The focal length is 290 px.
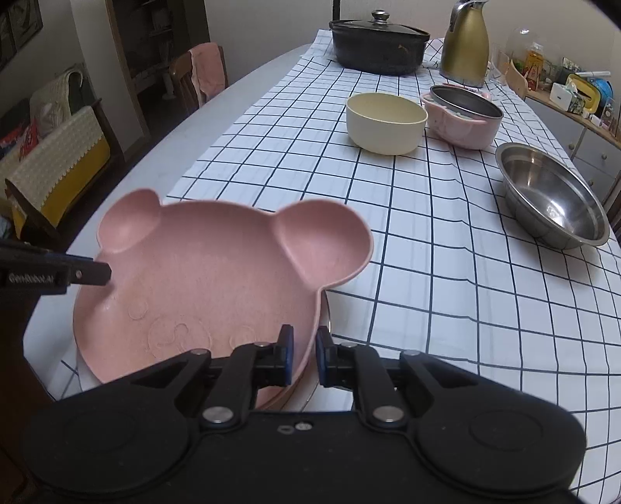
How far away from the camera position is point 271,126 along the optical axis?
1.354ft

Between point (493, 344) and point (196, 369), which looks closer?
point (196, 369)

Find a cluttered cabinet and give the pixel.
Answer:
[582,97]

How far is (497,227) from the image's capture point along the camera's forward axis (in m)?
0.273

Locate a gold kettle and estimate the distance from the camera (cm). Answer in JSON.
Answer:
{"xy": [466, 47], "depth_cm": 51.2}

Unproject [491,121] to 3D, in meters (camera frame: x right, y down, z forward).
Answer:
(0.260, -0.198, 0.305)

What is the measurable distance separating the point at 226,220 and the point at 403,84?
59.1 cm

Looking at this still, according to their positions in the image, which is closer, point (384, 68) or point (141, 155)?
point (384, 68)

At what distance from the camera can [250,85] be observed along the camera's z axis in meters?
0.551

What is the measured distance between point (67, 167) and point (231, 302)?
1.799 meters

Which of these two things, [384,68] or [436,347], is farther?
[384,68]

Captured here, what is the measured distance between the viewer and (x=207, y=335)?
17.9 centimetres

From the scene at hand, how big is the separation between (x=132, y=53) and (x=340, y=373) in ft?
12.104

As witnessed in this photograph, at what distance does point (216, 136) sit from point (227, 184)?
0.139 meters

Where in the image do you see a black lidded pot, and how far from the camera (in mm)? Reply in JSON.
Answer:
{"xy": [379, 43], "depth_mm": 508}

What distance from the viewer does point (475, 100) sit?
0.366 m

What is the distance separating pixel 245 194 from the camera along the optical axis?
31.2cm

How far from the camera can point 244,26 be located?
0.922 m

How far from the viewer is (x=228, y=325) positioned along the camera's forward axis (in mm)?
181

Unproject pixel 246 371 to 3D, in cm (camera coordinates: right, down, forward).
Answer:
(-1.7, 3.1, 7.7)
